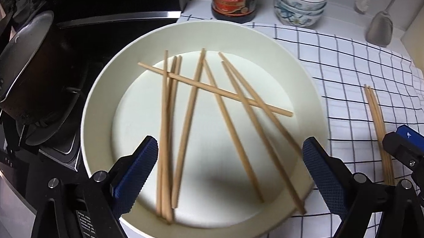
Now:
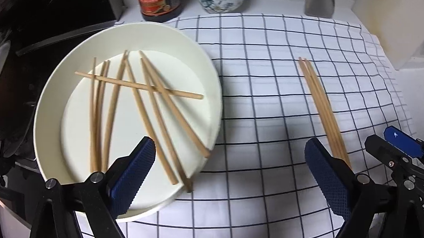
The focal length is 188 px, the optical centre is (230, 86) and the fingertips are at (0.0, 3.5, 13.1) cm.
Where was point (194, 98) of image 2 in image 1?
[285, 116]
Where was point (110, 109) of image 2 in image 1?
[186, 115]
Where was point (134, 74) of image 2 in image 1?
[215, 78]
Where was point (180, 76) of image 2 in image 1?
[268, 88]
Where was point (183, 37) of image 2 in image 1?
[279, 48]
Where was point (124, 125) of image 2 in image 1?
[205, 135]
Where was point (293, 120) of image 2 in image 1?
[358, 144]
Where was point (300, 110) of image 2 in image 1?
[364, 135]
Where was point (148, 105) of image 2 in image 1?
[234, 116]
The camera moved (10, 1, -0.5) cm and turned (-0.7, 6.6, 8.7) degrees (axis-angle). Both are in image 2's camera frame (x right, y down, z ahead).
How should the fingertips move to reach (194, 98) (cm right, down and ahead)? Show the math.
In image 1: (285, 116)
Lens distortion: small
Corrected for the turn = (285, 116) rotated by (0.7, -6.6, -8.7) degrees = (266, 106)
Shift in x = 266 - 194 = 72 px
Pixels from centre = 266 - 230 = 36 px
Depth = (focal length * move right - pixels from centre * move ahead) / shift = (188 * 10 - 36 * (-0.5)) / 72 = (1880 - (-18)) / 72 = 1898 / 72 = 26.4 cm
Right of the camera = (x - centre x) * depth / focal length = (194 - 230) * 26.4 / 188 = -5.1 cm
Down from the camera = (y - centre y) * depth / focal length = (98 - 86) * 26.4 / 188 = 1.7 cm
Offset = (right, down, depth) - fingertips = (-5.1, 1.7, 26.4) - (0.0, 3.5, 13.1) = (-5.1, -1.8, 13.3) cm
Would the fingertips close on that exact spot? no
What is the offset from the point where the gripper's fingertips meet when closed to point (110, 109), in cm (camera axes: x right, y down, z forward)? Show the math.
In image 1: (186, 115)
Lens distortion: too large to triangulate
Depth by eye ~ 23.8 cm
Right of the camera ~ -18.0 cm
Down from the camera ~ 3.5 cm
Offset = (right, down, depth) - fingertips = (-18.0, 3.5, 23.8) - (0.0, 3.5, 13.1) = (-18.0, 0.0, 10.7) cm
Would the fingertips close on that exact spot? no
